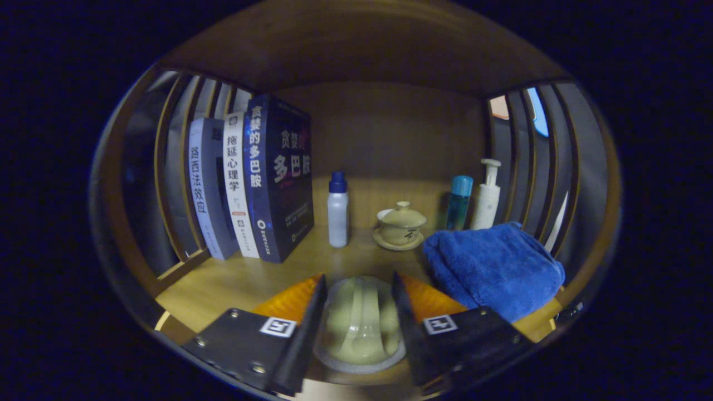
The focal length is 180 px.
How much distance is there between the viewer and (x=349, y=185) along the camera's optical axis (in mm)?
361

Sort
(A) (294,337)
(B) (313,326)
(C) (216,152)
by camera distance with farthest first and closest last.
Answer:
1. (C) (216,152)
2. (B) (313,326)
3. (A) (294,337)

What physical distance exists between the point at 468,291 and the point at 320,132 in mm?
375

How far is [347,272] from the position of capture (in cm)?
23.4

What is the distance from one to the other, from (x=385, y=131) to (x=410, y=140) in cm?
5.4

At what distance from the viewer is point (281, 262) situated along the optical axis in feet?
0.783

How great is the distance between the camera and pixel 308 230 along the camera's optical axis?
1.138 ft

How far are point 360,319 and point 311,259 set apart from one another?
17.3cm

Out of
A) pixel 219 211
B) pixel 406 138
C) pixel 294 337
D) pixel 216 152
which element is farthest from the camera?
pixel 406 138

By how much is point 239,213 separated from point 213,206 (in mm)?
46

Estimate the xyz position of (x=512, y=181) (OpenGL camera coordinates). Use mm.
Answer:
(279, 57, -249)

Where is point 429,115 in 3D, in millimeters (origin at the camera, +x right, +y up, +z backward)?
(139, 218, -312)

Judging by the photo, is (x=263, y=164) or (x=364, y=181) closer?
(x=263, y=164)

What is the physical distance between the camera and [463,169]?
0.346m

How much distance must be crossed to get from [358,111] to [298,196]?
220mm

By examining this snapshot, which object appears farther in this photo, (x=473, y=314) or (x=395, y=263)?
(x=395, y=263)

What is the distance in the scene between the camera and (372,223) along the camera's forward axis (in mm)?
382

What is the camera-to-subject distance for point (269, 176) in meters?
0.205

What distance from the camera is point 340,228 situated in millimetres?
284

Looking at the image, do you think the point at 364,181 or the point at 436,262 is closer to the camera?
the point at 436,262

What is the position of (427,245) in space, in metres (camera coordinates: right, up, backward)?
(0.090, -0.059, -0.234)

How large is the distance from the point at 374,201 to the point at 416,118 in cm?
21.8

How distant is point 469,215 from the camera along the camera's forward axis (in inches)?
13.84
